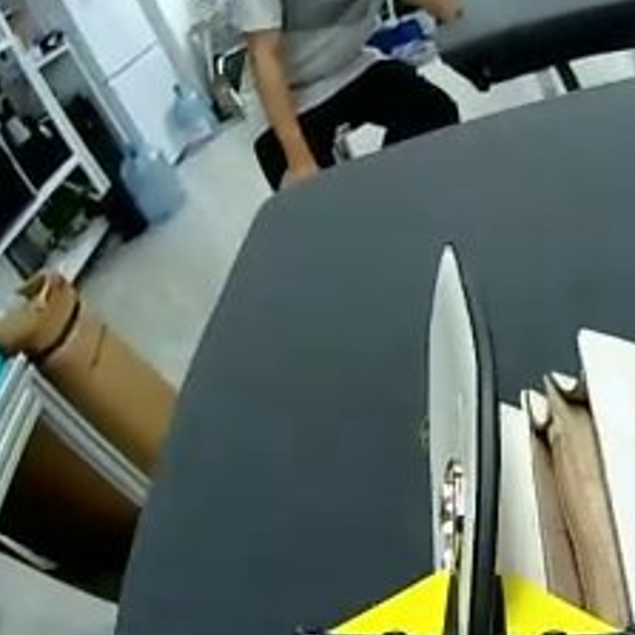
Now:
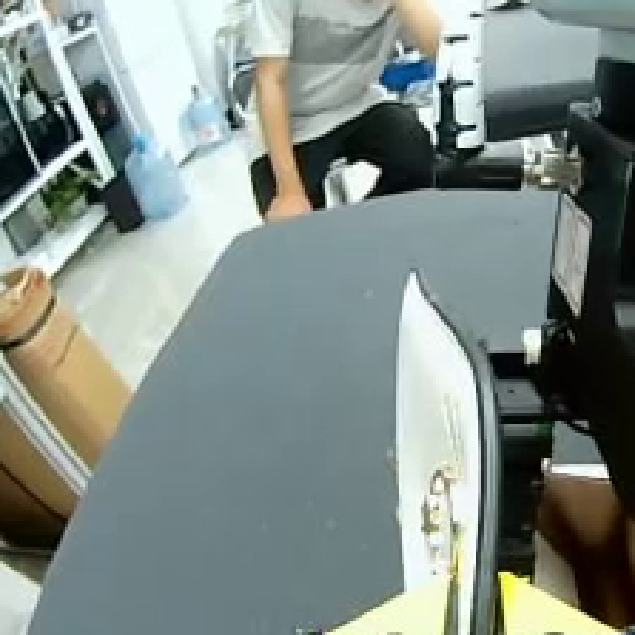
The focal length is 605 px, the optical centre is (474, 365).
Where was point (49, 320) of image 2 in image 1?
[77, 324]
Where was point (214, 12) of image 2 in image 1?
[185, 11]
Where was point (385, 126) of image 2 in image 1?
[385, 84]
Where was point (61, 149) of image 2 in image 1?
[52, 169]
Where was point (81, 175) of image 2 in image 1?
[76, 191]
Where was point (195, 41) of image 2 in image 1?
[170, 40]
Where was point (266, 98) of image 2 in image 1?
[262, 72]
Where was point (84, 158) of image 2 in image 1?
[77, 173]
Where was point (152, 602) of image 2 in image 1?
[253, 573]
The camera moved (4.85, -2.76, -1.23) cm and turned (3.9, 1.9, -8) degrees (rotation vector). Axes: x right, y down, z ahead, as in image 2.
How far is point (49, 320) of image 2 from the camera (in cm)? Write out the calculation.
Match in image 1: (77, 324)
Lens distortion: too large to triangulate
Depth: about 84.9 cm
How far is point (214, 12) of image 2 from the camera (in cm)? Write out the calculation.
Match in image 1: (185, 11)
Lens distortion: too large to triangulate
Depth: about 402.5 cm
